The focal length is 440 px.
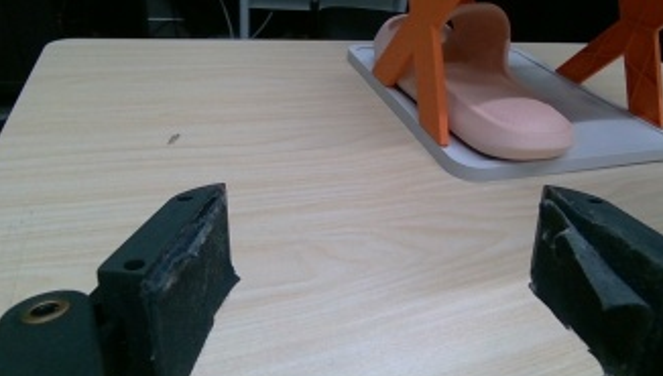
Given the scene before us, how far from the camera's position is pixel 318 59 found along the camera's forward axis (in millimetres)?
484

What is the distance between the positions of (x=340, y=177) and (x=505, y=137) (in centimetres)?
12.2

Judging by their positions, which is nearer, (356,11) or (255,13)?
(356,11)

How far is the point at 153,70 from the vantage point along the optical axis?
41.9 centimetres

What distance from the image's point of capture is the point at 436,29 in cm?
32.9

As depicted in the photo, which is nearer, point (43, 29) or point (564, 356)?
point (564, 356)

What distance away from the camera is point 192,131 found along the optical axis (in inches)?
13.24

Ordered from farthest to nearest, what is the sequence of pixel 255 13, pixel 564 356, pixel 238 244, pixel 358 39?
pixel 255 13
pixel 358 39
pixel 238 244
pixel 564 356

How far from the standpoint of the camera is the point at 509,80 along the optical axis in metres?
0.39

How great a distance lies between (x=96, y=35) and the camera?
5.420 feet

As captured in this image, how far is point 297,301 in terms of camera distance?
0.22 metres

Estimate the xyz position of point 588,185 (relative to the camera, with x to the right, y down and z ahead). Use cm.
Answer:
(19.8, -0.2, 33.2)

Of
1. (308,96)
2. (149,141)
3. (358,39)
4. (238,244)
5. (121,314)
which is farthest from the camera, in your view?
(358,39)

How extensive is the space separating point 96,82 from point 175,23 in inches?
78.01

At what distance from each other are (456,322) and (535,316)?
4.4cm

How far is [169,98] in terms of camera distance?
0.38 meters

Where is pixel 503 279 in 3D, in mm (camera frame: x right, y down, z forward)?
(96, 51, 242)

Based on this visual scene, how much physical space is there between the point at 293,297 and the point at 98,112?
23.5 cm

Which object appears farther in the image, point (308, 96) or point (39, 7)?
point (39, 7)

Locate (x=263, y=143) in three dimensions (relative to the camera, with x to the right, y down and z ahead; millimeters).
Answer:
(-51, -34, 334)

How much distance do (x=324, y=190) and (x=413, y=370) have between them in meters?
0.13

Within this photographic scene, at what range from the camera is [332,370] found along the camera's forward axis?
0.619 ft

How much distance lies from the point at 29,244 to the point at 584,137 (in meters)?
0.41
